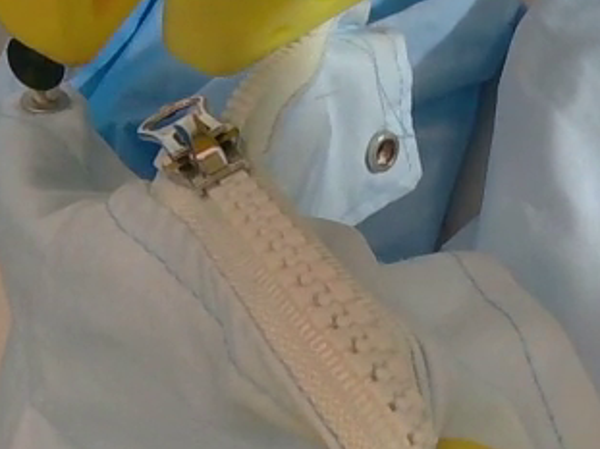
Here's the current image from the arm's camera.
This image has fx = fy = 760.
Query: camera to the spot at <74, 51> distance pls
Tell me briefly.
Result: The spot at <74, 51> has a depth from the camera of 0.102 m.
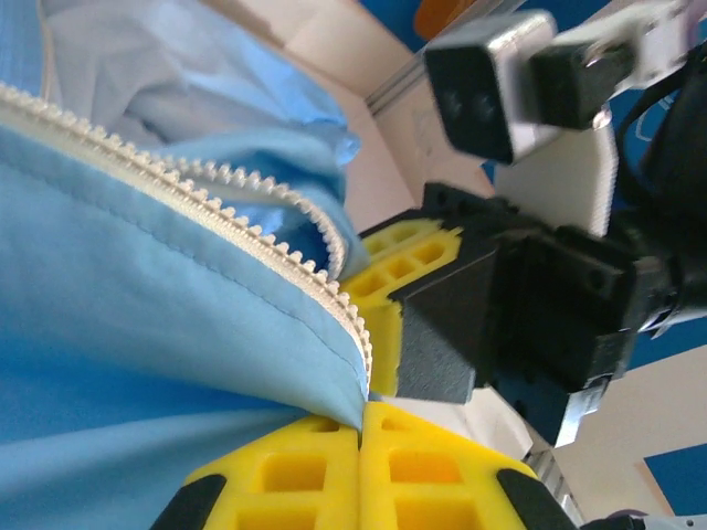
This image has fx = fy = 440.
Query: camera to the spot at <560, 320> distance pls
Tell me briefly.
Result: The spot at <560, 320> has a depth from the camera of 0.140 m.
